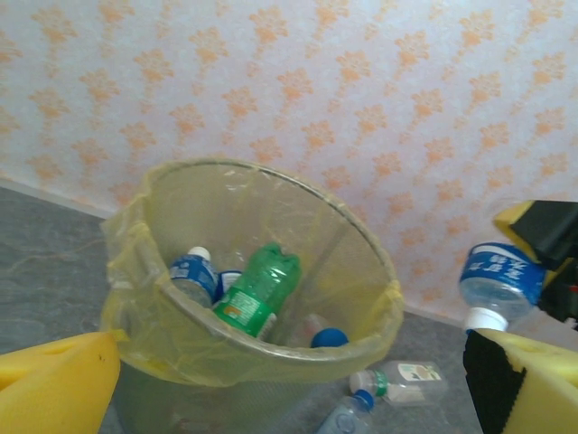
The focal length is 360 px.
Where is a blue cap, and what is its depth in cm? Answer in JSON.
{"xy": [330, 336], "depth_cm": 30.5}
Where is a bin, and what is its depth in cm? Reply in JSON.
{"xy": [195, 375], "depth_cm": 26.3}
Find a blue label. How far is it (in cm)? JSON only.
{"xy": [500, 262], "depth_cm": 31.7}
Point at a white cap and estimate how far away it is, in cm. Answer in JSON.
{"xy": [480, 316], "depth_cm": 31.3}
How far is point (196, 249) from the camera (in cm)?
45.2
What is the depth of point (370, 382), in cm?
56.0
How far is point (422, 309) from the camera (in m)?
0.873
